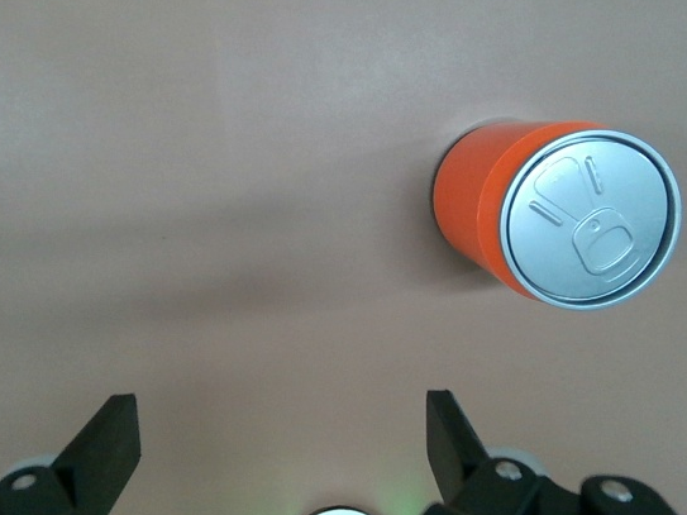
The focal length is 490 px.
Input: how far away is the orange can from the camera in this shot
In millimetres, please. Roughly is fine.
Output: That's 432 mm.
Input: Before I pick it up, is the orange can wider than 400 mm?
Output: no
Input: So how long's the orange can? In millimetres, please. Roughly is fine.
Output: I make the orange can about 242 mm.
